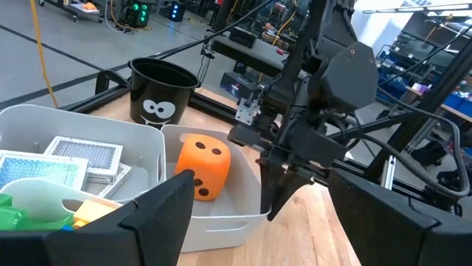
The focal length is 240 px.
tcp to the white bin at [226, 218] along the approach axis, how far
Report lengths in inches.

Around 5.5 inches to go.

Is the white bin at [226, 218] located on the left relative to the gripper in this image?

Yes.

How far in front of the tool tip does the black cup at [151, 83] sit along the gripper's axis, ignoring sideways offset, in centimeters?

Approximately 37.0 centimeters.

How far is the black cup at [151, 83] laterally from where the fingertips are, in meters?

Looks like 0.179 meters left.

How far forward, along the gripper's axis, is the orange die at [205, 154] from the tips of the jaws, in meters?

About 0.245 meters, forward only.

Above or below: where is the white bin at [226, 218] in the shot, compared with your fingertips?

In the shot, the white bin at [226, 218] is below the fingertips.

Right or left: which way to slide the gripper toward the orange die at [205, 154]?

The answer is left.

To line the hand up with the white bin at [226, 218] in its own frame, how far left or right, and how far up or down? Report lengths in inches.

Move 1.0 inches left and 5.4 inches down.

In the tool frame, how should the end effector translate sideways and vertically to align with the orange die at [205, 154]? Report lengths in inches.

You'd move 2.4 inches left and 3.9 inches down.

